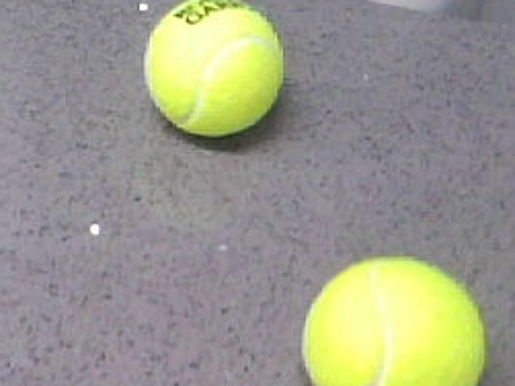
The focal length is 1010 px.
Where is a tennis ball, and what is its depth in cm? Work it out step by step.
Position in the image: (394, 350)
Opposite edges: (302, 345), (485, 345)
Size in pixels = 485 − 302 = 183 px
Real size ≈ 6.7 cm
Depth = focal length × real size / size in pixels = 1010 × 6.7 / 183 = 37.0 cm
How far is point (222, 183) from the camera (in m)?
0.498
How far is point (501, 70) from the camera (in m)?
0.591
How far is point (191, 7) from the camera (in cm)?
48.9
